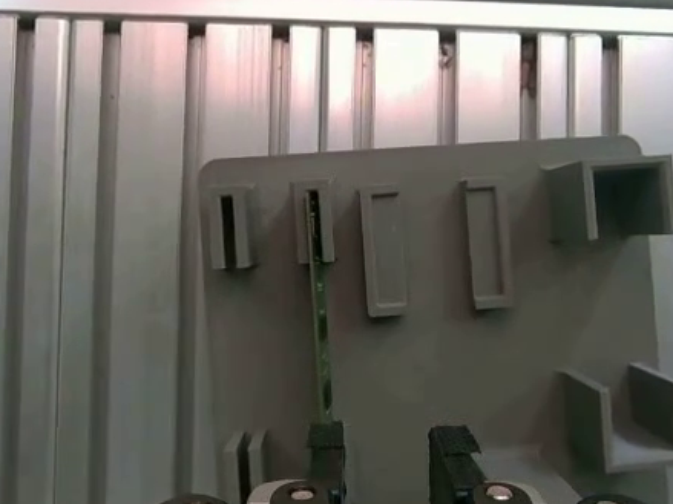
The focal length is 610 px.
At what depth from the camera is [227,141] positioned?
0.284 m

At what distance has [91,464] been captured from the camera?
0.286 metres

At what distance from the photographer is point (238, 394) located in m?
0.280

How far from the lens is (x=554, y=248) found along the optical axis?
0.280m

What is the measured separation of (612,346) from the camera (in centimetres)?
28.1

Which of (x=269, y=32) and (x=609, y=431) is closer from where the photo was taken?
(x=609, y=431)

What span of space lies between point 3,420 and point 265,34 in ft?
0.710

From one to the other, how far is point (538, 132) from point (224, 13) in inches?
6.30

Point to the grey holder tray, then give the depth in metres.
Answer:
(537,359), 0.281 metres

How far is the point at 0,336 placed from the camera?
283 mm

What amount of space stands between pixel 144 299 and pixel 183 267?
23 millimetres

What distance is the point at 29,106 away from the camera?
11.25 inches

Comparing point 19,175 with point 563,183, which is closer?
point 563,183

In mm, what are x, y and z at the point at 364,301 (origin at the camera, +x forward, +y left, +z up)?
(278, -13, -22)

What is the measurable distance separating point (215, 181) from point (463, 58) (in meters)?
0.131

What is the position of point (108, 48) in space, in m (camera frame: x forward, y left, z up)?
(0.288, 0.110, 0.098)

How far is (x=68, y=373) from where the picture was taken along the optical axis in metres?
0.285
